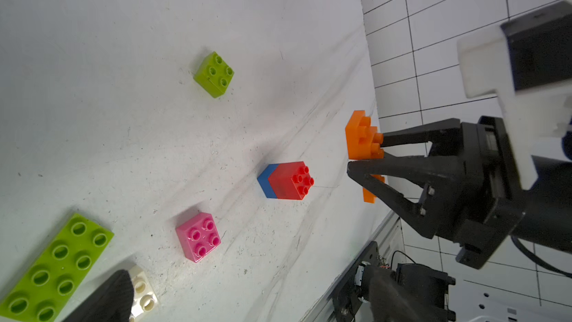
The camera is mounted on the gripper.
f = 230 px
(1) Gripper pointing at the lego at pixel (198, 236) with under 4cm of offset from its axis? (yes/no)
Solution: No.
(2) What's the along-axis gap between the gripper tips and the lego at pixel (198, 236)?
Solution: Roughly 10.0cm.
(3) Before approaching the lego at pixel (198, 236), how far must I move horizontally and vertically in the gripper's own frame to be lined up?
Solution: Left by 5.1cm, down by 7.8cm.
